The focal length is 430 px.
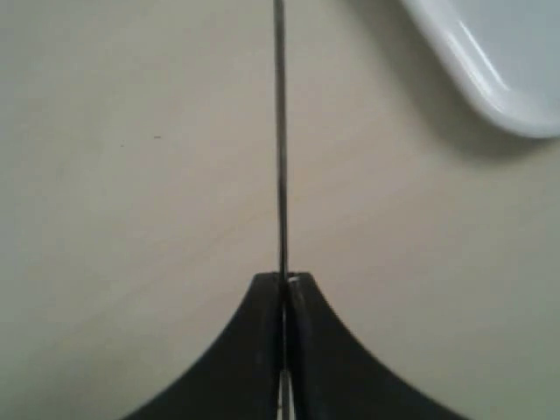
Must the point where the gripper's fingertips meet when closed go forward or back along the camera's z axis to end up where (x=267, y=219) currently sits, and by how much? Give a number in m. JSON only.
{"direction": "forward", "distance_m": 0.068}

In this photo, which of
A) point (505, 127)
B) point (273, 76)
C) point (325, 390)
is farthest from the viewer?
point (273, 76)

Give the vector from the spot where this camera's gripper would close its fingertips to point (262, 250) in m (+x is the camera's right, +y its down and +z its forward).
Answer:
(-0.009, -0.006, 0.068)

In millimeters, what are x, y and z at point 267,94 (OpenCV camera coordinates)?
(-5, -42, 189)

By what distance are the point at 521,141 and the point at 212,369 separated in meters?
0.157

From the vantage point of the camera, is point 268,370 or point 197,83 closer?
point 268,370

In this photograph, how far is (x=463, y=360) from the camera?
175 millimetres

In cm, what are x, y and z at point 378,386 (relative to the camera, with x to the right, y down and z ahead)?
(1.6, 3.0, 6.8)

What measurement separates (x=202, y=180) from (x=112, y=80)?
0.208ft

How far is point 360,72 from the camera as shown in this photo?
0.184m

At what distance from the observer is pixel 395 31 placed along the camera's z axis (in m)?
0.182

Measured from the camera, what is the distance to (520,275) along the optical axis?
0.173 m

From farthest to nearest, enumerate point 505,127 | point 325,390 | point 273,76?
point 273,76 > point 505,127 > point 325,390

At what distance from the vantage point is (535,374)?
0.560 feet

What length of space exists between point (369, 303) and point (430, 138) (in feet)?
0.239

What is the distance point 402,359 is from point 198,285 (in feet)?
0.301

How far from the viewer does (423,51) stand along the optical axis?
18.0 cm

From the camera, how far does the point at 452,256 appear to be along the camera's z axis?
0.176 metres

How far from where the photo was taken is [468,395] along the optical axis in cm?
17.4

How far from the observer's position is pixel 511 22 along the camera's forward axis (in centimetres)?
17.4

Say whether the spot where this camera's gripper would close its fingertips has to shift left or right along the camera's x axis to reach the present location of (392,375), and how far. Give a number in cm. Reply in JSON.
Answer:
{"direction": "right", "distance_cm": 1.7}

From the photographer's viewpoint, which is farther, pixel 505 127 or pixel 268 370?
pixel 505 127

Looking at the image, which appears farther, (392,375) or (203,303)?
(203,303)

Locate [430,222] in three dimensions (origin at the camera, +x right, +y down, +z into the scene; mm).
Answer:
(63, 13, 178)

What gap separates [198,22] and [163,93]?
35 mm

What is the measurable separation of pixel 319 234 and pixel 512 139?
8.6 cm

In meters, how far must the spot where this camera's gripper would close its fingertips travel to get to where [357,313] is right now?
0.072
